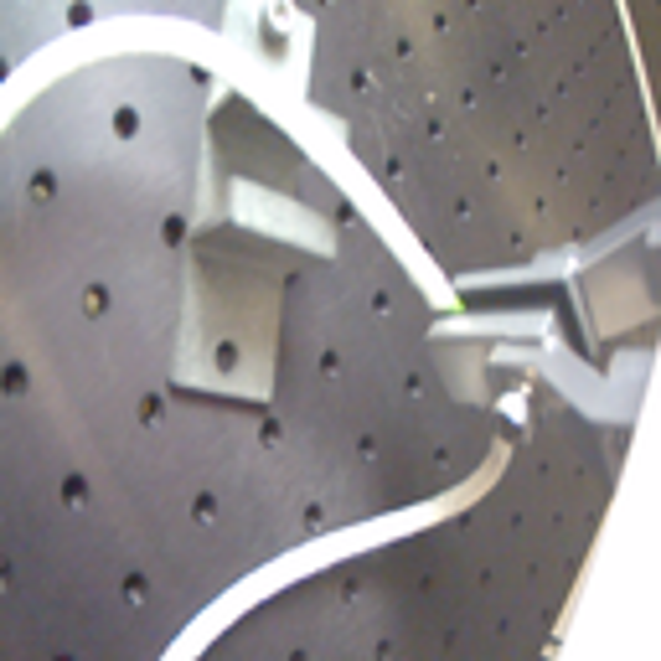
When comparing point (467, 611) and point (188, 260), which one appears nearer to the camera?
point (188, 260)

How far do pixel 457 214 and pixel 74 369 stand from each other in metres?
0.133

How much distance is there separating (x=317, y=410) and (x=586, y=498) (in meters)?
0.168

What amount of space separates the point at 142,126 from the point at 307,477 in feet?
0.274

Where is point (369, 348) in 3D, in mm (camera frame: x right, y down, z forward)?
(10, 3, 164)

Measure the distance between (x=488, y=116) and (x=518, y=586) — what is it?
147mm

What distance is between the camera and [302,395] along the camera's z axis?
150 millimetres

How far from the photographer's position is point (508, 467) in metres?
0.207

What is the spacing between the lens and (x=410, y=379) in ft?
0.589

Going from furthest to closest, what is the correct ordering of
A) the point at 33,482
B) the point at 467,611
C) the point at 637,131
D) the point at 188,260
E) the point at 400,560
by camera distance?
the point at 637,131, the point at 467,611, the point at 400,560, the point at 188,260, the point at 33,482

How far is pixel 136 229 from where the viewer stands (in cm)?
12.3

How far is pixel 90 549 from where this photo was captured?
115 millimetres

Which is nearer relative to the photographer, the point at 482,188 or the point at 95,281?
the point at 95,281

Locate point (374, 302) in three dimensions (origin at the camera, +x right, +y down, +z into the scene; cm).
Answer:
(1.3, -0.8, 17.5)

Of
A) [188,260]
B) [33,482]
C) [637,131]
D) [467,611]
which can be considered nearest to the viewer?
[33,482]

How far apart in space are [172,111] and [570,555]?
227 millimetres

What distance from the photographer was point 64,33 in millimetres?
111

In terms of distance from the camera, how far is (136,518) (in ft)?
0.399

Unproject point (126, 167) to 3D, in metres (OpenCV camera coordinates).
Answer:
(-0.050, -0.030, 0.121)

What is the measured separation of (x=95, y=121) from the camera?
0.116m

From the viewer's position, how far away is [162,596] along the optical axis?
125 millimetres

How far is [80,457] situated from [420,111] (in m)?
0.135

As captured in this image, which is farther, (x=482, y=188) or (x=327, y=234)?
(x=482, y=188)
